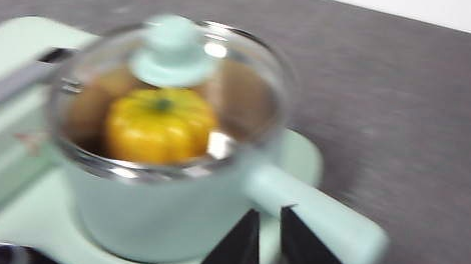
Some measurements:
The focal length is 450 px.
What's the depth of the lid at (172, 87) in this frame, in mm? 269mm.
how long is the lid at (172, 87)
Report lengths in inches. 6in.
